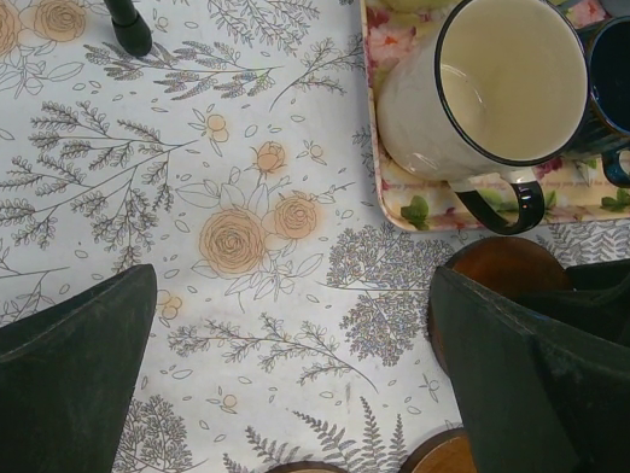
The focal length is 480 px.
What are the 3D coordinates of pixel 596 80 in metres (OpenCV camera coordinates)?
(0.184, -0.102, 0.310)

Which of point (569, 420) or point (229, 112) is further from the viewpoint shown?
point (229, 112)

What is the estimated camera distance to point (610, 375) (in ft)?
0.23

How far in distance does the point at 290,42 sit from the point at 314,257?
0.447 feet

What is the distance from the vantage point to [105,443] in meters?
0.11

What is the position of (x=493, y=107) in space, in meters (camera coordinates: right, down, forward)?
(0.116, -0.084, 0.308)

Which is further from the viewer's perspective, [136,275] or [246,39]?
[246,39]

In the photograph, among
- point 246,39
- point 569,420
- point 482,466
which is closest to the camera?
point 569,420

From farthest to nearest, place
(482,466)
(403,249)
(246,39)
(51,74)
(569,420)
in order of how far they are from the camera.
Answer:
(403,249) → (246,39) → (51,74) → (482,466) → (569,420)

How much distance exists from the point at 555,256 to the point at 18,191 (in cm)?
34.8

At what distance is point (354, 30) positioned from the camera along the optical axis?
0.31 m

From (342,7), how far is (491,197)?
6.37 inches

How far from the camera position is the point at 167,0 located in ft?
0.90

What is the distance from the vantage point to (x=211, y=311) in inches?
10.84

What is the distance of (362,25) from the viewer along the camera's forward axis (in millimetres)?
292

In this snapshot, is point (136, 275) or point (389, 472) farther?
point (389, 472)

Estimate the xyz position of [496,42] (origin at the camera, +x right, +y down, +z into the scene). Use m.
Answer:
(0.102, -0.109, 0.265)

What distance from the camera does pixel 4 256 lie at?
24.6 centimetres

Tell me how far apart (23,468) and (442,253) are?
0.28m

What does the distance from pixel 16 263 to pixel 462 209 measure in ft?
0.89

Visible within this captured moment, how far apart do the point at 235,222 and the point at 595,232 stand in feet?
0.86

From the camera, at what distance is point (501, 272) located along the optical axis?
12.46 inches

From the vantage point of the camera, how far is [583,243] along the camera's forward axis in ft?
1.15
